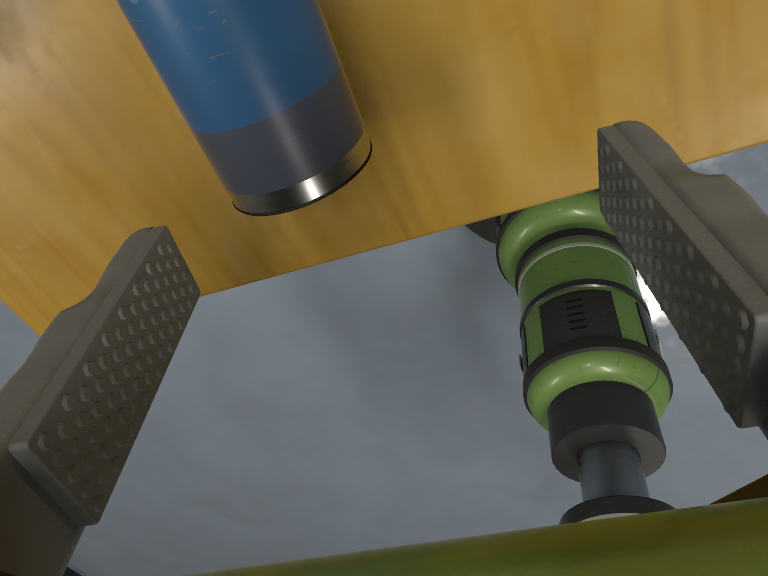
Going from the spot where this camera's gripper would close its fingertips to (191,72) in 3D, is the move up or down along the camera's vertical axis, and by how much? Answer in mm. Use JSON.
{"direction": "up", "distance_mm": 60}

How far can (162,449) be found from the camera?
6.453 ft

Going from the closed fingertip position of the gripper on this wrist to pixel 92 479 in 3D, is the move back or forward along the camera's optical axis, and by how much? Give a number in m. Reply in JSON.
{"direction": "back", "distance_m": 0.043}

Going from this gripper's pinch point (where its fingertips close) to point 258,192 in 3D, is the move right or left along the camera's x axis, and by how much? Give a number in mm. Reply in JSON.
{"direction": "left", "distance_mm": 51}

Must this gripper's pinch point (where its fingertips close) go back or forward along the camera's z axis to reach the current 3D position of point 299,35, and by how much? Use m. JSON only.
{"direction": "forward", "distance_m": 0.067}

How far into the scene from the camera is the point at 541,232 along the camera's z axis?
2.645ft

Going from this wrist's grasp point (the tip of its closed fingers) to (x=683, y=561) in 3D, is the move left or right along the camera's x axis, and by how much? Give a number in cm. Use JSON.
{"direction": "right", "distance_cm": 2.2}

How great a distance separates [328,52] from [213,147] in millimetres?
58

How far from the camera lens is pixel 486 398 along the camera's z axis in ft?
5.21

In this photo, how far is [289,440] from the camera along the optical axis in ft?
6.03

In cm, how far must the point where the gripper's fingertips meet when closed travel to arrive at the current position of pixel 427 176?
16.4

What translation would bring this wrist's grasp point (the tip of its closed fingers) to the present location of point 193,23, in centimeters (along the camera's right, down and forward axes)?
(-6.3, -7.2, 5.2)

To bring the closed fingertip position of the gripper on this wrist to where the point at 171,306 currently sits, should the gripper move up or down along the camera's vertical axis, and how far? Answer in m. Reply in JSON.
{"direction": "down", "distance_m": 0.022}

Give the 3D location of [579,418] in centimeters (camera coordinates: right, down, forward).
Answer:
(19.5, 13.0, 58.5)

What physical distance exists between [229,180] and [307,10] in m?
0.07

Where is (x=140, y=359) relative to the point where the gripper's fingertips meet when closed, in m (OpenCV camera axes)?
(-0.050, 0.032, -0.022)

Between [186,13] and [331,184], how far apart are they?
8.1 centimetres

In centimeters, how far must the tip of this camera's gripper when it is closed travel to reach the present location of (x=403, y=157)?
15.9

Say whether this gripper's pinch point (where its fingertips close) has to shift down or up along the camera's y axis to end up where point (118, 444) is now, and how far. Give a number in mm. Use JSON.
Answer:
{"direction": "down", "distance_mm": 47}

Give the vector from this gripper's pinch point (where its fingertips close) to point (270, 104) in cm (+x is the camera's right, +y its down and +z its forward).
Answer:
(-4.1, -5.0, 7.1)
